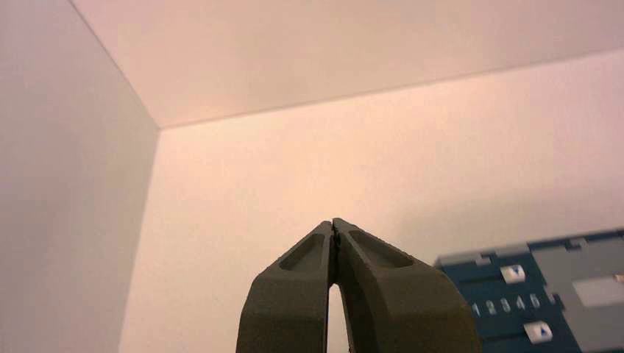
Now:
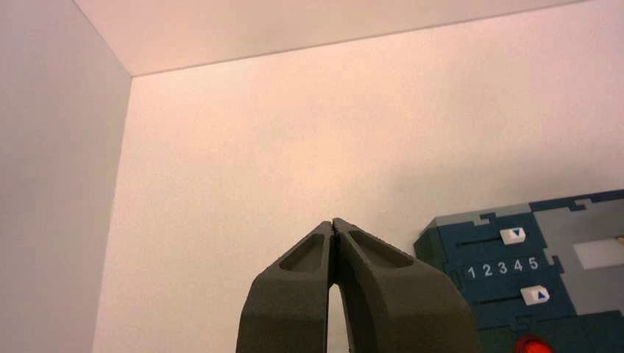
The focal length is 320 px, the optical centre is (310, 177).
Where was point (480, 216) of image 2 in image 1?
[480, 255]
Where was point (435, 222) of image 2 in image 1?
[438, 260]
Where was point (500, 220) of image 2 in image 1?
[500, 258]
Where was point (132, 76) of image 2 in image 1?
[159, 129]
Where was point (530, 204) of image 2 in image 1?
[529, 244]
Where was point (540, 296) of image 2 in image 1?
[543, 332]
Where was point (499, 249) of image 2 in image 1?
[500, 286]
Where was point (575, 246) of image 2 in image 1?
[574, 283]
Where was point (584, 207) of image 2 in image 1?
[580, 246]
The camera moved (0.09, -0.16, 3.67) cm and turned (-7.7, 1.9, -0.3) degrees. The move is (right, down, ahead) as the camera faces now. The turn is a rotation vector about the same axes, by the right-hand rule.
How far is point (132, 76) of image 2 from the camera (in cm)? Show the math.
Same point in image 1: (159, 129)
Lens distortion: small
With the camera's turn undone = (159, 129) rotated by (7.7, -1.9, 0.3) degrees = (141, 82)
Disparity in x = 141 - 132 = 9 px, too small to triangulate
Estimated depth ≈ 56.6 cm
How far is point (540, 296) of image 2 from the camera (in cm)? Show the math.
Same point in image 1: (543, 332)
Lens distortion: small
With the camera's turn undone = (543, 332) rotated by (7.7, -1.9, 0.3) degrees = (515, 280)
Disparity in x = 515 - 540 = -25 px
Pixels from centre = 515 - 310 = 205 px
Depth = (focal length × move right - pixels from centre × move ahead) / disparity = (320 × 0.09 - 205 × 3.67) / (-25) = (28.8 - 752.35) / (-25) = -723.55 / (-25) = 28.9 cm
